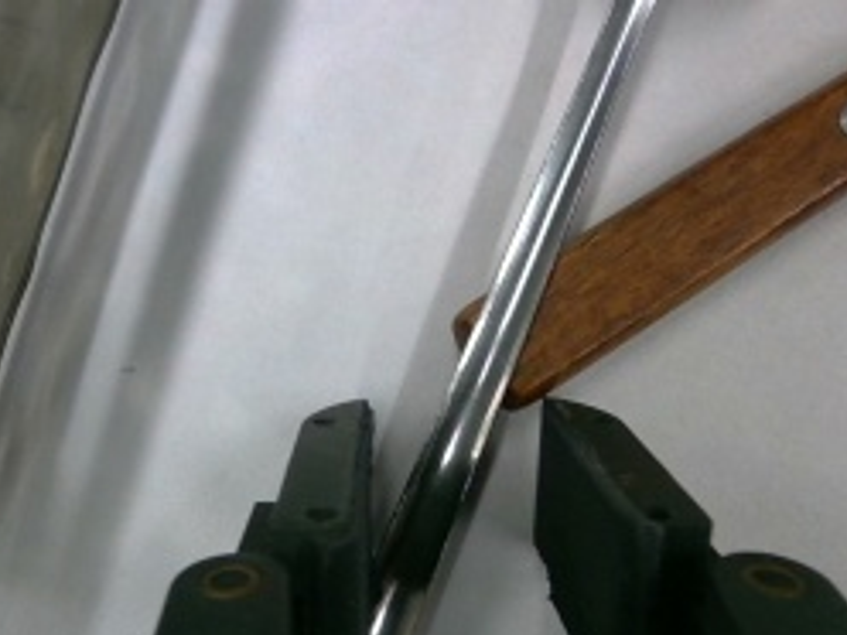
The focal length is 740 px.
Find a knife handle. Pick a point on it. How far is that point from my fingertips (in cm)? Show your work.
Where the fingertips would meet: at (458, 459), depth ~ 11.4 cm
Knife handle: at (691, 230), depth ~ 10.1 cm
Forward = object depth - fingertip depth = 10.1 - 11.4 = -1.3 cm
Right of the fingertips ~ 3.1 cm
Down from the fingertips ~ -3.2 cm
Total distance = sqrt(forward**2 + right**2 + down**2) = sqrt((-1.3)**2 + 3.1**2 + (-3.2)**2) = 4.6 cm
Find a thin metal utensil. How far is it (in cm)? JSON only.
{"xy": [414, 554], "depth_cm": 9.1}
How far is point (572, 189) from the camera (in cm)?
10.7
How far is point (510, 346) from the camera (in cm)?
10.1
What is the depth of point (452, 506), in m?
0.091
